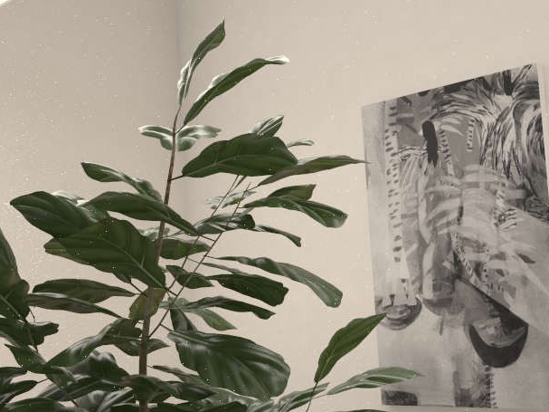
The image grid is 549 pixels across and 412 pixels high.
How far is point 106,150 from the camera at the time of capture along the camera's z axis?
11.8 ft

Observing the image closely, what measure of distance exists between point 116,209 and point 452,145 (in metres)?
2.39

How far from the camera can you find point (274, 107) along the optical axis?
3.60 meters

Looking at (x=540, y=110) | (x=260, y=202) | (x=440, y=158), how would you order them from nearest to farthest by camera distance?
(x=260, y=202)
(x=540, y=110)
(x=440, y=158)

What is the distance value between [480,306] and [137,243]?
91.7 inches

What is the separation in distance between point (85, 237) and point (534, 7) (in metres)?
2.52

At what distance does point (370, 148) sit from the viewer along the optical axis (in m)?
3.20

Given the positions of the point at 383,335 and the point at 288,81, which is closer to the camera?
the point at 383,335

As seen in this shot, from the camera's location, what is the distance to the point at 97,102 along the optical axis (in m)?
3.59

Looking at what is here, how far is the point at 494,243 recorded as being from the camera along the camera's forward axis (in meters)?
2.83

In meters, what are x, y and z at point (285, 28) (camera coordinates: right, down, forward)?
(0.05, -0.78, 3.59)

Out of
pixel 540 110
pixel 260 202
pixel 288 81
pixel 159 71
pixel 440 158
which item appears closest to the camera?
pixel 260 202

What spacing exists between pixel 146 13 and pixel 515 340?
7.58 ft

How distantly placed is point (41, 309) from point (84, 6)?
4.44 feet

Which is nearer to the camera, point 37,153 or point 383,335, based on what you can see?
point 383,335

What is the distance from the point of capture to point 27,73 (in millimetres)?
3338

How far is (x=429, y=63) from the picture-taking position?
311cm

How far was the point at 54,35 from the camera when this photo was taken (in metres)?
3.47

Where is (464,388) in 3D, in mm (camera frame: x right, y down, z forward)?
(686, 660, 2856)

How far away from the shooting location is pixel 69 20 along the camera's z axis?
354 centimetres

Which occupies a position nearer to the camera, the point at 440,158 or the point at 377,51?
the point at 440,158

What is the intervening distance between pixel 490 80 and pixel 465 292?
77 centimetres

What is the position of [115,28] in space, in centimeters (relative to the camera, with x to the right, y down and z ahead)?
(-73, -81, 374)
